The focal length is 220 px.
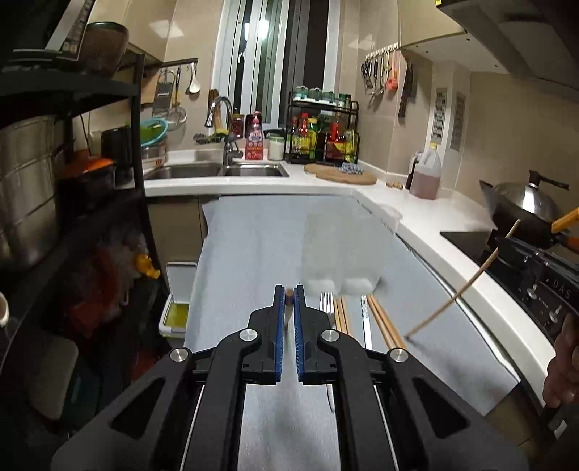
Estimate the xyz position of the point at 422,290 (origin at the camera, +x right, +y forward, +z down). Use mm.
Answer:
(274, 388, 113)

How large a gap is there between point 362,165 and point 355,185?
366 mm

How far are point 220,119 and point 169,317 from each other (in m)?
1.116

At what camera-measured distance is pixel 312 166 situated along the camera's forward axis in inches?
40.80

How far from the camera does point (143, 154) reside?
0.937m

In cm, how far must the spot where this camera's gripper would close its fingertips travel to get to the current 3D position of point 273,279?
27.5

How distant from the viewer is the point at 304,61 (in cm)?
109.9

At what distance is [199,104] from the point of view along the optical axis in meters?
1.054

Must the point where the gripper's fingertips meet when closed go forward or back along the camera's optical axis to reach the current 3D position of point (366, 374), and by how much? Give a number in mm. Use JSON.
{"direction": "back", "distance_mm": 75}

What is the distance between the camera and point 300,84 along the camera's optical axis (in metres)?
1.180

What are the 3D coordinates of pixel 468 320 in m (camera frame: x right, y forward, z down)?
(0.348, 0.303, 0.165)

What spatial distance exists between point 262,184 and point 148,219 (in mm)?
464

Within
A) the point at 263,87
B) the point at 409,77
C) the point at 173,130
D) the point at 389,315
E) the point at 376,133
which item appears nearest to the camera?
the point at 389,315

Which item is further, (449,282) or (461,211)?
(461,211)

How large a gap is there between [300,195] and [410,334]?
0.629m

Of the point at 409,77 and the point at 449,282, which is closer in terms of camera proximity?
the point at 449,282

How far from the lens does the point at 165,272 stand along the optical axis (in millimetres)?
857

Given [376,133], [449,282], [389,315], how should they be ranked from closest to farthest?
[389,315], [449,282], [376,133]

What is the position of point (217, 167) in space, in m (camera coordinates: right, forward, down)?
(-0.389, 1.120, -0.365)

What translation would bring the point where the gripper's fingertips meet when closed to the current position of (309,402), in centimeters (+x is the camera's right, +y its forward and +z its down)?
(2.3, 7.2, 15.8)

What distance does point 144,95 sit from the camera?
917 millimetres

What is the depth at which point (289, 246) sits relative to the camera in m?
0.504

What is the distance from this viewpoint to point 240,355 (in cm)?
6.7

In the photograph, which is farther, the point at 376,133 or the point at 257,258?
the point at 376,133

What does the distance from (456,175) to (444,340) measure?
95.1cm

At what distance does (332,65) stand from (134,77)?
1185 millimetres

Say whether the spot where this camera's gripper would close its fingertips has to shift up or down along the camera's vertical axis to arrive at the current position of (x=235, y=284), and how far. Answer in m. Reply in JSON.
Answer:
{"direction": "down", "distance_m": 0.052}
